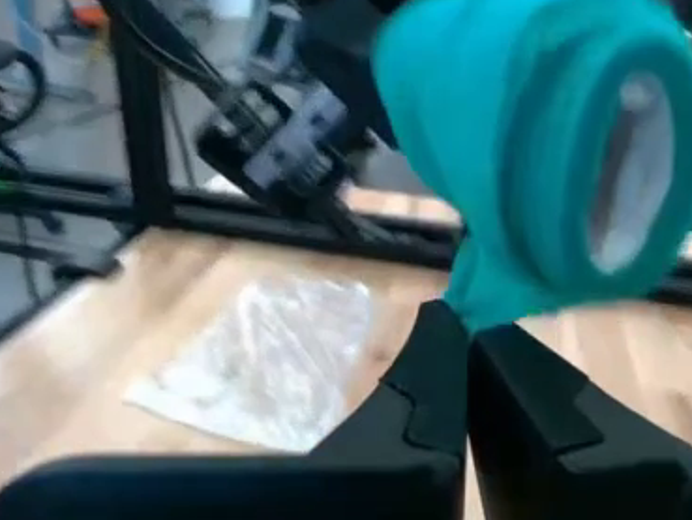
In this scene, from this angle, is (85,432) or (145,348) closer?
(85,432)

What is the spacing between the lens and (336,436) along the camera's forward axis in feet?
0.21

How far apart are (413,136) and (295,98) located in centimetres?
13.3

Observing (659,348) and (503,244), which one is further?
(659,348)

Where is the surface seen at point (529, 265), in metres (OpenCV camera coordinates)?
(0.026, 0.001, 0.083)

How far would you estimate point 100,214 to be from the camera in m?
0.69

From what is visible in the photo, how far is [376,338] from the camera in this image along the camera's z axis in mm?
516

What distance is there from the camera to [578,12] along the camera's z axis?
71mm

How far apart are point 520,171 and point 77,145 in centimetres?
334.0

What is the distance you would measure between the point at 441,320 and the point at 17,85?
3.58m

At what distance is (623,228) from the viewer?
0.08 m

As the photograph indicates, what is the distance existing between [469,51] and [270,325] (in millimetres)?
457

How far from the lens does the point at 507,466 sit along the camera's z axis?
2.89 inches

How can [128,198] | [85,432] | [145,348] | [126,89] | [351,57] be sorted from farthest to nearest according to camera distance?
[128,198] → [126,89] → [145,348] → [85,432] → [351,57]

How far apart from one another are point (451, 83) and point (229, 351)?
428mm

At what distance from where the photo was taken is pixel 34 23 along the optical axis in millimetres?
3733

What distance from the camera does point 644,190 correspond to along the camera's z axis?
0.252 ft

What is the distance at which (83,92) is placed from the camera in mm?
3798

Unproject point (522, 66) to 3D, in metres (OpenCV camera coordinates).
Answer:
(0.022, -0.025, 0.074)

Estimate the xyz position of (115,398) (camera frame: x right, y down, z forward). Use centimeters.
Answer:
(-16.0, 9.7, 44.3)

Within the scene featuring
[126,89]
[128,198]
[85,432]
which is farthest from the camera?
[128,198]

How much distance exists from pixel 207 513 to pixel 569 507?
3.5 cm

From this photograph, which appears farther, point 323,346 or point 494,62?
point 323,346
